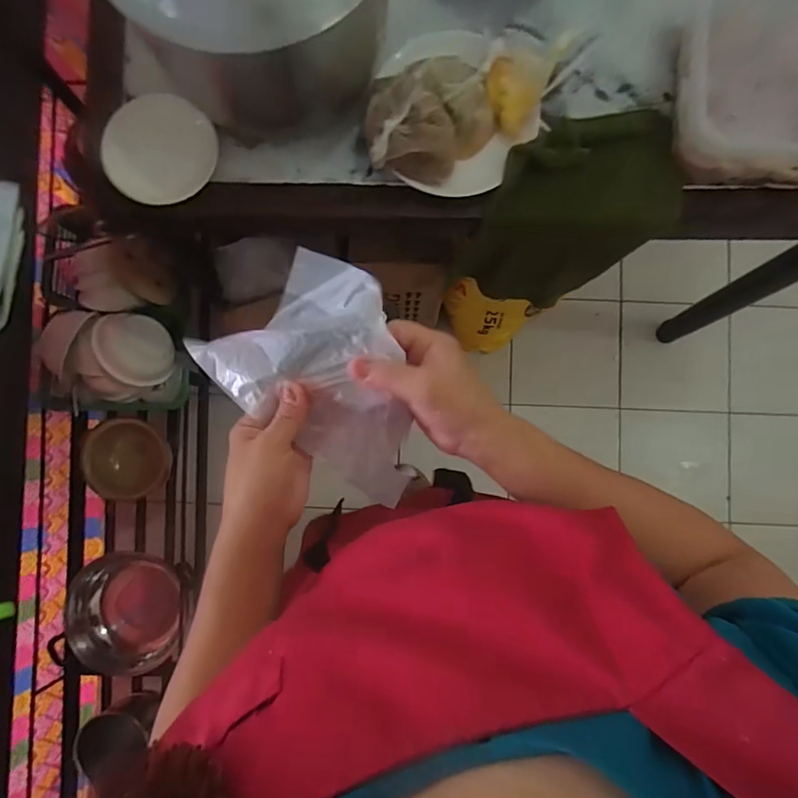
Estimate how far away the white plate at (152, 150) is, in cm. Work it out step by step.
Edge pixels: (99, 151), (219, 151)
Actual span ≈ 15.8 cm
Span in the image = 219 − 99 = 120 px
Focal length ≈ 490 px
Depth = focal length × actual span ÷ span in the image = 490 × 15.8 ÷ 120 = 64.5 cm
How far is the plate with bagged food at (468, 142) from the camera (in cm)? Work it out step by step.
Edge pixels: (364, 117), (541, 117)
Actual span ≈ 22.8 cm
Span in the image = 541 − 364 = 177 px
Depth = focal length × actual span ÷ span in the image = 490 × 22.8 ÷ 177 = 63.1 cm
